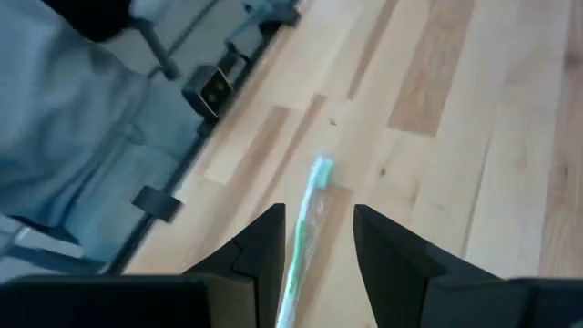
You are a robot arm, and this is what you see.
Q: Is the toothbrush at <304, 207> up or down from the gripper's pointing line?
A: down
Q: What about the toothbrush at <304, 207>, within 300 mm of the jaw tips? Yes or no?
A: yes
